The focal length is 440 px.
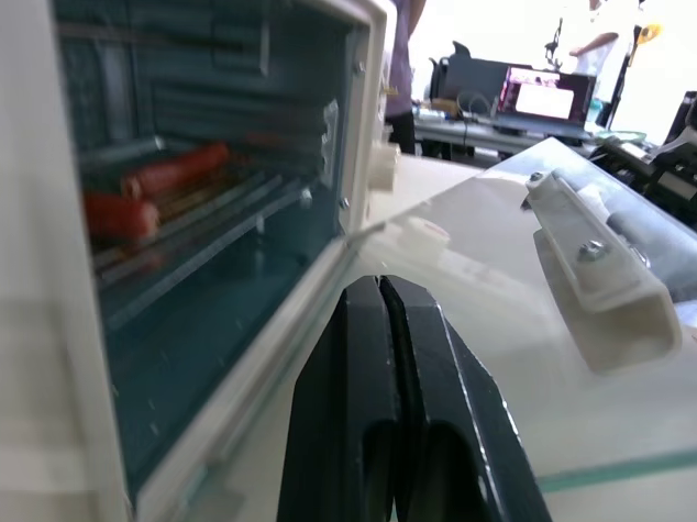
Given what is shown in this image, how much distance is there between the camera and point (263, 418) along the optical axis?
0.206 m

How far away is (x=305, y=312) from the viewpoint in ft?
0.891

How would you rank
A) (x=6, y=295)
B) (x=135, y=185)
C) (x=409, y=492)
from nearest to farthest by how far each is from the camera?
(x=409, y=492)
(x=6, y=295)
(x=135, y=185)

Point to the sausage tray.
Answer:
(141, 200)

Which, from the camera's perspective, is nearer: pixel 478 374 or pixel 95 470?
pixel 478 374

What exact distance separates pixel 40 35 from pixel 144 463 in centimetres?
13.8

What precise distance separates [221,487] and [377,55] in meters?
0.310

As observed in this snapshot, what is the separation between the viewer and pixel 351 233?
15.28 inches

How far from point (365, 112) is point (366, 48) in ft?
0.157

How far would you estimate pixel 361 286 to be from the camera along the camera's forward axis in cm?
8.7

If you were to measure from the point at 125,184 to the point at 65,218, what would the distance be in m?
0.199

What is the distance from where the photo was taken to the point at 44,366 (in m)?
0.102

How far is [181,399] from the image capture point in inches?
7.32

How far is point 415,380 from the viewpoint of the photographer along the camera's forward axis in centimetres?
6.3

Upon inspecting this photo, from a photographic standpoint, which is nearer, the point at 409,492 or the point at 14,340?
the point at 409,492

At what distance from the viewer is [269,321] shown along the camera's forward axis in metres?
0.248

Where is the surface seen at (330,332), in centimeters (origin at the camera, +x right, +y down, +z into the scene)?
(-0.3, 1.3, 7.6)

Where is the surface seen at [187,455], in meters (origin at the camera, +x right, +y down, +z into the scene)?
(-0.062, 0.075, 0.164)
